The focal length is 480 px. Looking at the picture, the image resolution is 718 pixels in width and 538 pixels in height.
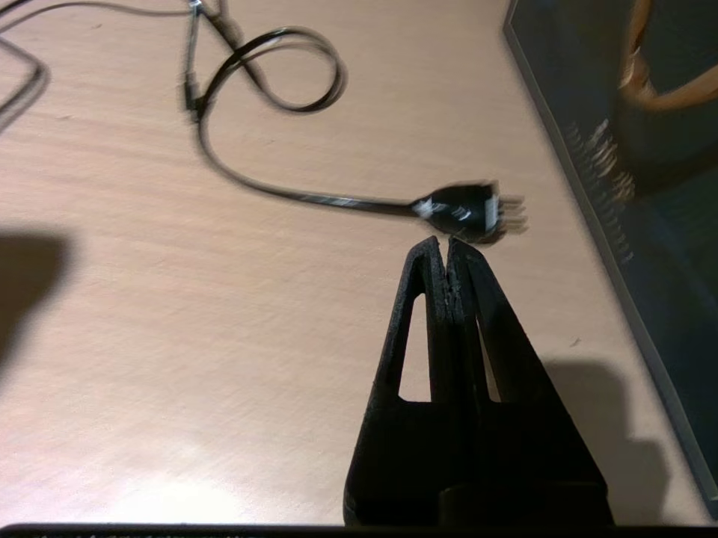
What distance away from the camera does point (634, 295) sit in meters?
0.225

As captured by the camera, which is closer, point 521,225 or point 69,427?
point 69,427

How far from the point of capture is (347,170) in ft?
0.908

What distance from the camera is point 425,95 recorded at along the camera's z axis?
0.303 metres

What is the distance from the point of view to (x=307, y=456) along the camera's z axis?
0.208 meters

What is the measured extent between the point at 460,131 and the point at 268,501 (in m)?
0.223

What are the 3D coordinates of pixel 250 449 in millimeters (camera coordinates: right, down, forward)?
(-46, 77, 210)

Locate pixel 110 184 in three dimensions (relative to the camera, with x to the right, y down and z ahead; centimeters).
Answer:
(-13.3, -4.5, 27.2)

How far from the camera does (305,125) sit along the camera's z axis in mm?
292

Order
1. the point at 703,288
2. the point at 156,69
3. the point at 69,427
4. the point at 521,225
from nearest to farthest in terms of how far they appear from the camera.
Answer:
the point at 703,288 < the point at 69,427 < the point at 521,225 < the point at 156,69

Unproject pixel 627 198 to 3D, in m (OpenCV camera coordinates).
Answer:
(0.128, -0.034, 0.218)

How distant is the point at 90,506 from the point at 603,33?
0.302 meters

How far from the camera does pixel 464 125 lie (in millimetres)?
292

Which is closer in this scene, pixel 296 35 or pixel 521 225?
pixel 521 225

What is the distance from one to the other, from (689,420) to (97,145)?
33.3cm

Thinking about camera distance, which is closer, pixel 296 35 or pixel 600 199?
pixel 600 199

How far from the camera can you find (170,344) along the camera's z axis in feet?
0.758

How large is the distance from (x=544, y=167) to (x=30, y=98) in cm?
30.6

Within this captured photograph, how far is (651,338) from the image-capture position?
8.54 inches

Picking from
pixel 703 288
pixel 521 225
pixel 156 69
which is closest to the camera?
pixel 703 288

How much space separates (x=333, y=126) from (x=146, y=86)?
4.62 inches

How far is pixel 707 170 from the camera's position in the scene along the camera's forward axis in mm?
170

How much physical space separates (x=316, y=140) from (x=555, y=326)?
6.66 inches
